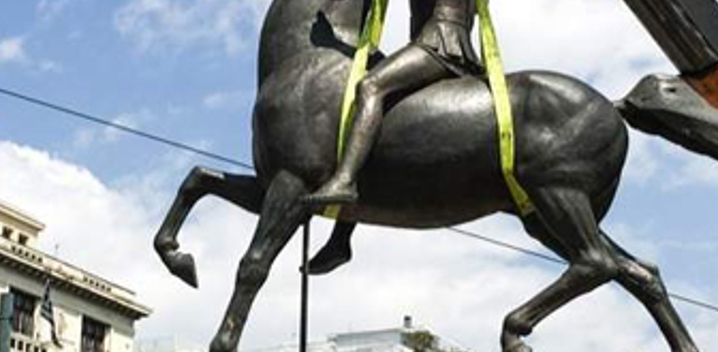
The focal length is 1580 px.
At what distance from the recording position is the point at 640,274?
9.33 meters

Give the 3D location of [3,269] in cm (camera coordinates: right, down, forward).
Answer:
(-1045, 274, 4754)

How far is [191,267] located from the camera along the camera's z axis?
9.58 m

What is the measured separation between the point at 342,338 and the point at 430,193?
61317 mm

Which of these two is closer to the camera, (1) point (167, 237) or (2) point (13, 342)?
(1) point (167, 237)

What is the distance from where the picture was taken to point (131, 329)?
172 ft

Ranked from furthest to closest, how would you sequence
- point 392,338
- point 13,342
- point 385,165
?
1. point 392,338
2. point 13,342
3. point 385,165

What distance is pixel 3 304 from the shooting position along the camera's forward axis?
23926 mm

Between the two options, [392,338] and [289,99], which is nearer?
[289,99]

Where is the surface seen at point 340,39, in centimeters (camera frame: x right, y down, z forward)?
(-11, -83, 960)

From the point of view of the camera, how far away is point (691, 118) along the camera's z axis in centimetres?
989

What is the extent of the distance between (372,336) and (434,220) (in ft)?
203

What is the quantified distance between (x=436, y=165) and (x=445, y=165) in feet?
0.16

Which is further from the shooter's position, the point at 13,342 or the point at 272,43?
the point at 13,342

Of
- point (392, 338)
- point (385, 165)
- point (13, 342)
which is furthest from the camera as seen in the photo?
point (392, 338)

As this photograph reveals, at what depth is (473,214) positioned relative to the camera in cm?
945

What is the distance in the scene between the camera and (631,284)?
9341mm

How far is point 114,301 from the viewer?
2013 inches

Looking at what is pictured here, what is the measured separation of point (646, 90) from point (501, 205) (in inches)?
52.8

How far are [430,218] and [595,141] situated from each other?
109 cm

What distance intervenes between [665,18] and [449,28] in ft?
18.3

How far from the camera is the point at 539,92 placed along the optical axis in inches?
370

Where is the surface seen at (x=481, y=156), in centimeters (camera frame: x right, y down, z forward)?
(72, -11, 921)
